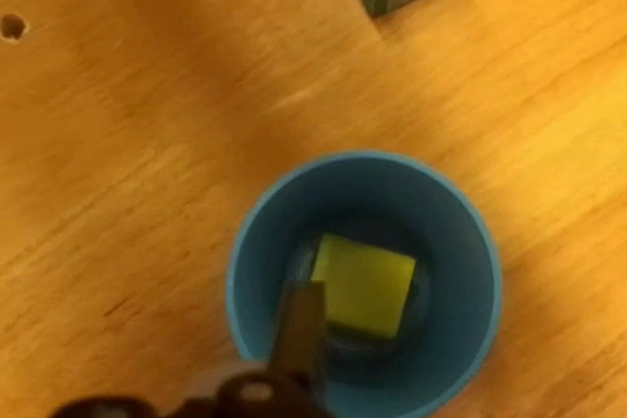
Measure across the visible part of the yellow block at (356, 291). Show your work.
Actual size ≈ 3.2 cm
Edges: (345, 335), (369, 246)
Apparent size = √((369 - 345)² + (335 - 246)²) = 92 px
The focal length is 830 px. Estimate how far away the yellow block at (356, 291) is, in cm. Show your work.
Distance from the camera = focal length · actual size / apparent size = 830 · 3.2 / 92 = 28.9 cm
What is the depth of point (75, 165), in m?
0.316
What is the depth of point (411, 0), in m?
0.323
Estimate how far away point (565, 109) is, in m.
0.326
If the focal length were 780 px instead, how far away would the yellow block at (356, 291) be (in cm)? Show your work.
Distance from the camera = focal length · actual size / apparent size = 780 · 3.2 / 92 = 27.1 cm
